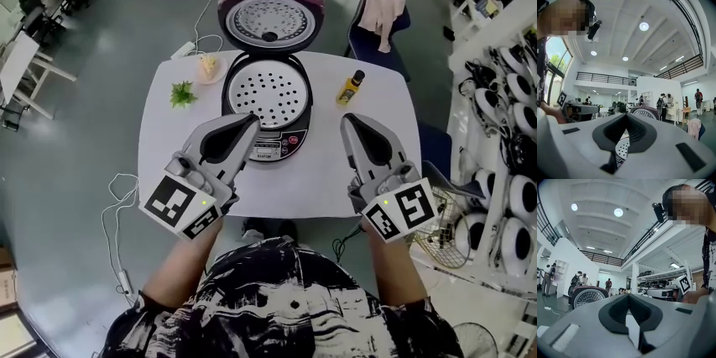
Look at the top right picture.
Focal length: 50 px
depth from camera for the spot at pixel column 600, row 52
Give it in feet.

15.6 feet

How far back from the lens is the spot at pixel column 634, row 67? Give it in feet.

21.1 feet

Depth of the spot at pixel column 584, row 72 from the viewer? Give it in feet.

13.9 feet

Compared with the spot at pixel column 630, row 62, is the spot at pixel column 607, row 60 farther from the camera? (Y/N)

N

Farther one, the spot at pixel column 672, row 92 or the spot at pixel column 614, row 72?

the spot at pixel column 614, row 72

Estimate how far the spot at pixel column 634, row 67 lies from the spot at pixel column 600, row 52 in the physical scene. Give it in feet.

14.4 feet

